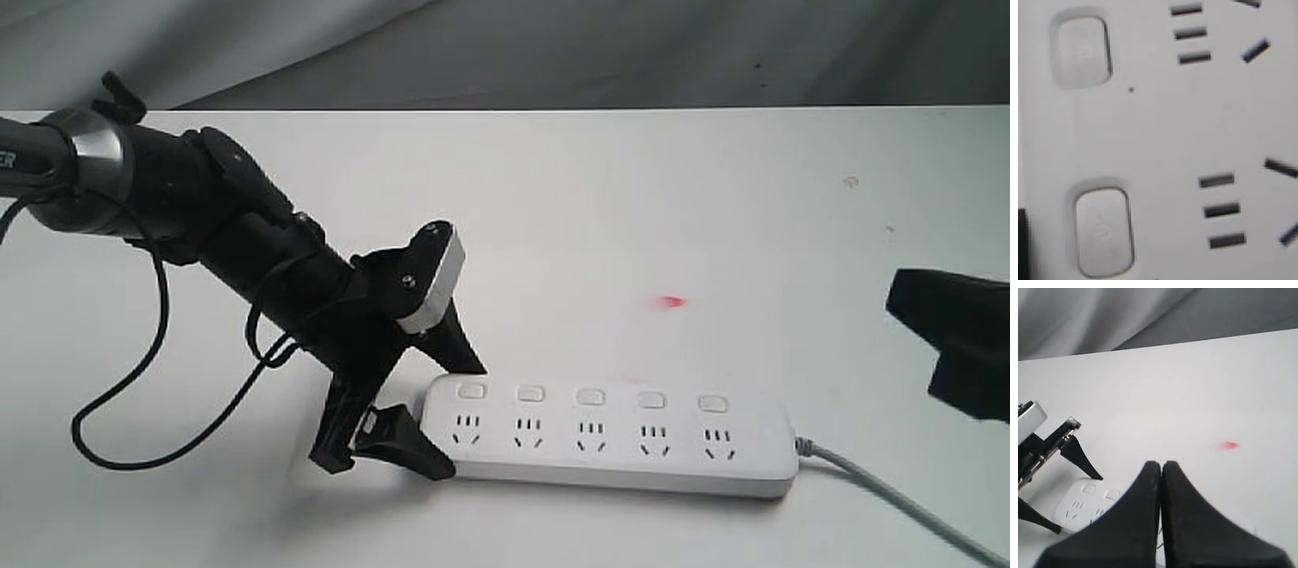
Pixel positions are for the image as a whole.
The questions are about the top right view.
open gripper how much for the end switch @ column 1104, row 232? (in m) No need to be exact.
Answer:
~0.01m.
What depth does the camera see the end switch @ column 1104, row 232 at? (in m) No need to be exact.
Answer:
~0.11m.
